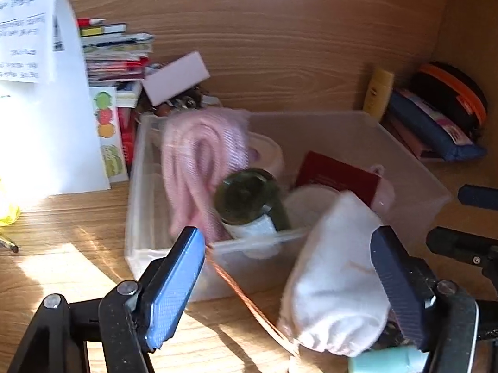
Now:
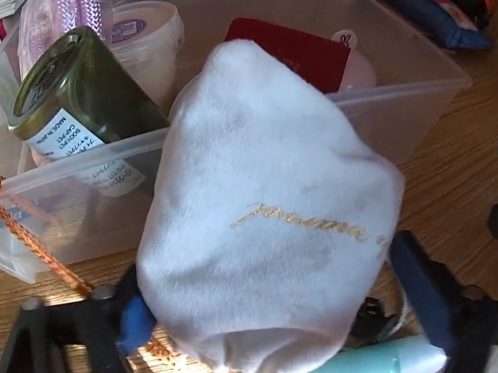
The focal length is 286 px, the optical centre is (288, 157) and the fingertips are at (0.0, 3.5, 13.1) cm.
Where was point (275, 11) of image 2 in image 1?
[330, 143]
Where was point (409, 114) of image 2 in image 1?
[413, 220]
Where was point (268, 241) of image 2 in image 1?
[353, 278]
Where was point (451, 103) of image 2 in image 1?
[440, 212]
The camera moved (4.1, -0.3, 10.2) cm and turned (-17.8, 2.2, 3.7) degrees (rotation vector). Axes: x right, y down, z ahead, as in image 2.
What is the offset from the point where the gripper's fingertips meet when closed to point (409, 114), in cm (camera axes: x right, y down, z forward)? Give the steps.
Same point in image 1: (413, 220)
Lens distortion: too large to triangulate
Depth ≈ 12.6 cm
Right of the camera ≈ 5.8 cm
Down from the camera ≈ -2.1 cm
Offset = (right, down, depth) - fingertips = (5.8, -2.1, 12.6) - (0.0, 3.5, 13.1) = (5.8, -5.6, -0.5) cm
Is that point where the fingertips would close? no
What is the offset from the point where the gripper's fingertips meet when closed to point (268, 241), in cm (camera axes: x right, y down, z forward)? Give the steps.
Same point in image 1: (353, 278)
Lens distortion: too large to triangulate
Depth ≈ 7.2 cm
Right of the camera = (x - centre x) · depth / focal length = (268 - 288) · 7.2 / 286 = -0.5 cm
Down from the camera = (y - centre y) · depth / focal length = (241 - 157) · 7.2 / 286 = 2.1 cm
Offset = (right, down, depth) - fingertips = (-0.5, 2.1, 7.2) - (0.0, 3.5, 13.1) = (-0.5, -1.4, -5.9) cm
Is that point where the fingertips would close? no
